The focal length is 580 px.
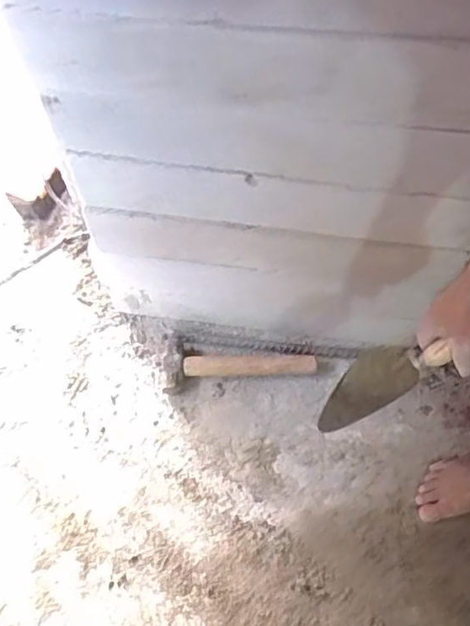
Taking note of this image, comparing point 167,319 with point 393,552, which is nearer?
point 393,552

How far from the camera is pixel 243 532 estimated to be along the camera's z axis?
0.960 metres

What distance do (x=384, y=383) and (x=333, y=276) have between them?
258 millimetres

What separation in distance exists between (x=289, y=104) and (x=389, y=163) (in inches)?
5.87

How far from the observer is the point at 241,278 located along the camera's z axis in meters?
1.037

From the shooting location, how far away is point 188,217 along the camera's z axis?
0.911 meters

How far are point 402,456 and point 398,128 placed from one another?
0.577m

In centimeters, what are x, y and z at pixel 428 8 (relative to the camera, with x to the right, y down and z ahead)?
(19.0, -28.8, 62.1)

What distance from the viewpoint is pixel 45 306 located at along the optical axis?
117.6cm

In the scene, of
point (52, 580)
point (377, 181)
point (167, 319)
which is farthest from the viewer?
point (167, 319)

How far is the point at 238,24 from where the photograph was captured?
2.161 feet

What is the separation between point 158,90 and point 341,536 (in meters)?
0.723

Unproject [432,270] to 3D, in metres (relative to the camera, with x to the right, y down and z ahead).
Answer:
(0.308, -0.059, 0.921)

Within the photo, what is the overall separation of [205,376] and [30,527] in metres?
0.408

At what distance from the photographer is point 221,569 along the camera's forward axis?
931mm

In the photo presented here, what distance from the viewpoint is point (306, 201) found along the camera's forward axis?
845 mm

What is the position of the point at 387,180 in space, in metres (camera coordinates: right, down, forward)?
(0.201, -0.165, 0.798)

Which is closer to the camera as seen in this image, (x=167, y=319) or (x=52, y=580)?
(x=52, y=580)

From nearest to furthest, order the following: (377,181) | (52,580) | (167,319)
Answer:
(377,181) → (52,580) → (167,319)

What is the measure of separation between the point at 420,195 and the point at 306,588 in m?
0.624

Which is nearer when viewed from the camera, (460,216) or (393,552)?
(460,216)

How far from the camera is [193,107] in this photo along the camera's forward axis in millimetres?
764

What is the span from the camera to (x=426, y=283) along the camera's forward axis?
0.945 metres
